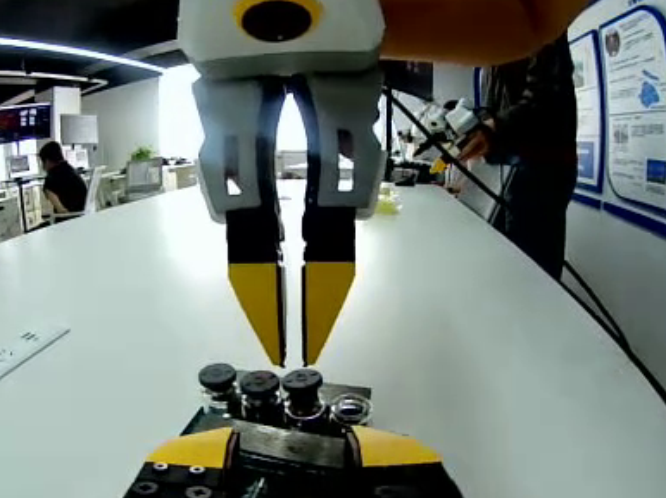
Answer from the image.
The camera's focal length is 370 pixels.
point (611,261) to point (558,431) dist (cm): 223
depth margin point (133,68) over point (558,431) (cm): 483
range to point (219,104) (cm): 13
